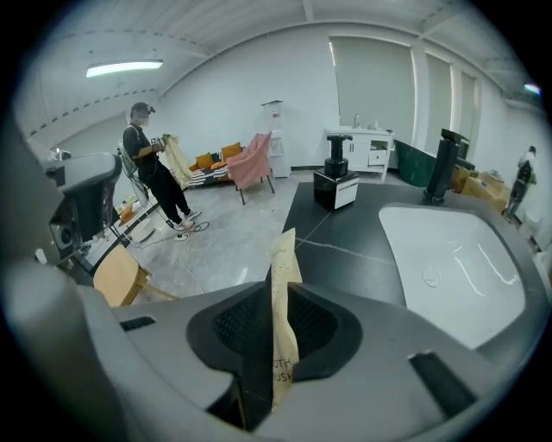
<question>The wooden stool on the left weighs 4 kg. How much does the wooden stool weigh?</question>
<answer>4 kg</answer>
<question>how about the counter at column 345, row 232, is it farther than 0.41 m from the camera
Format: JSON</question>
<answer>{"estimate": false}</answer>
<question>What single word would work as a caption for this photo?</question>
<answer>Workspace</answer>
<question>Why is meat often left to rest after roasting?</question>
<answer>Resting helps the meat hold on to its juices when it is cut.</answer>
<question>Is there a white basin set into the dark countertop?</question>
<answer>Yes, a white basin is set into the dark countertop.</answer>
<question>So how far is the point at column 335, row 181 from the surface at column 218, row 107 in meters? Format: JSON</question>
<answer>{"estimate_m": 3.27}</answer>
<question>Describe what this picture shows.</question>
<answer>A fisheye view from a gripper holding a cream paper packet beside a dark counter with a white sink, with people and furniture in a bright room behind.</answer>
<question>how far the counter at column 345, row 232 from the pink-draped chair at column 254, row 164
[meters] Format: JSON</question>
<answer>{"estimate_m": 1.71}</answer>
